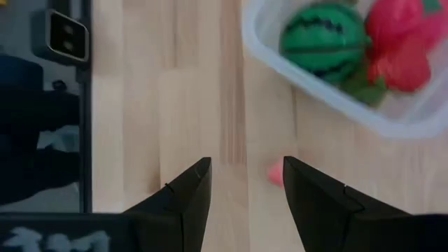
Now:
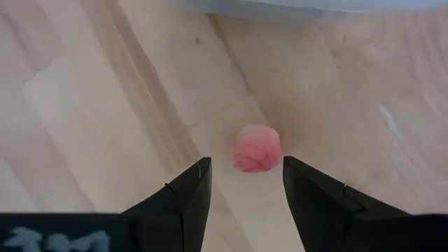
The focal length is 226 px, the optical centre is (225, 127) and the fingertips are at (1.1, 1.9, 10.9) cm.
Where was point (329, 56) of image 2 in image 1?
[352, 139]
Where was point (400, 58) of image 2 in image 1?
[394, 163]
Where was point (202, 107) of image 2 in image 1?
[262, 134]
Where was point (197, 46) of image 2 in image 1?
[276, 99]
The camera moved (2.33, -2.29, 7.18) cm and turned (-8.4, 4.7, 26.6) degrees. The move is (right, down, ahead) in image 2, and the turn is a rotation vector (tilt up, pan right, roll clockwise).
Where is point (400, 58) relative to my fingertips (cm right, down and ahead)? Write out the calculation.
Match in image 1: (394, 163)
Lens distortion: small
With the camera's turn undone = (394, 163) rotated by (8.4, -4.7, -26.6) degrees = (360, 58)
Disparity in x = 360 - 400 = -40 px
Pixels from centre = 360 - 225 = 135 px
Depth = (focal length * move right - pixels from centre * move ahead) / disparity = (226 * 2.33 - 135 * 7.18) / (-40) = (526.58 - 969.3) / (-40) = -442.72 / (-40) = 11.1 cm
Right of the camera = (x - centre x) * depth / focal length = (400 - 225) * 11.1 / 226 = 8.6 cm
Down from the camera = (y - centre y) * depth / focal length = (58 - 127) * 11.1 / 226 = -3.4 cm
From the fingertips = (right, down, depth) - fingertips = (8.6, -3.4, 11.1) - (1.1, 1.9, 10.9) = (7.5, -5.3, 0.2) cm
Between the fingers? no
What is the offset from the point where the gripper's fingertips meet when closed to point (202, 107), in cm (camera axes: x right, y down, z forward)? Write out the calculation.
Match in image 1: (262, 134)
Lens distortion: small
With the camera's turn undone = (262, 134) rotated by (8.4, -4.7, -26.6) degrees = (236, 89)
Disparity in x = 236 - 202 = 34 px
Pixels from centre = 236 - 225 = 11 px
Depth = (focal length * move right - pixels from centre * move ahead) / disparity = (226 * 2.33 - 11 * 7.18) / 34 = (526.58 - 78.98) / 34 = 447.6 / 34 = 13.2 cm
Right of the camera = (x - centre x) * depth / focal length = (202 - 225) * 13.2 / 226 = -1.3 cm
Down from the camera = (y - centre y) * depth / focal length = (107 - 127) * 13.2 / 226 = -1.2 cm
From the fingertips = (right, down, depth) - fingertips = (-1.3, -1.2, 13.2) - (1.1, 1.9, 10.9) = (-2.4, -3.1, 2.3) cm
Between the fingers? no
